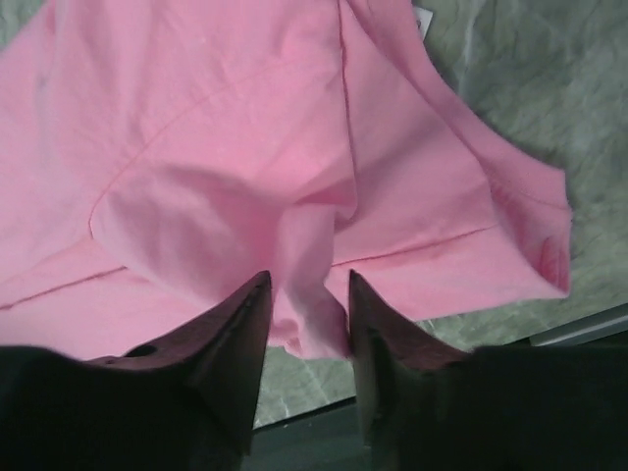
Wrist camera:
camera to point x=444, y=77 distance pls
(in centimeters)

Roughly 16.7cm.

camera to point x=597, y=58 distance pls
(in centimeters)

Roughly 15.1cm.

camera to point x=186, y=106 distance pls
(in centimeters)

Roughly 19.7cm.

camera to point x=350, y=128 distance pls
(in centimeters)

Roughly 18.0cm.

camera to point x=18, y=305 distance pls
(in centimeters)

Roughly 34.6cm.

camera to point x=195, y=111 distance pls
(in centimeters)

Roughly 19.8cm.

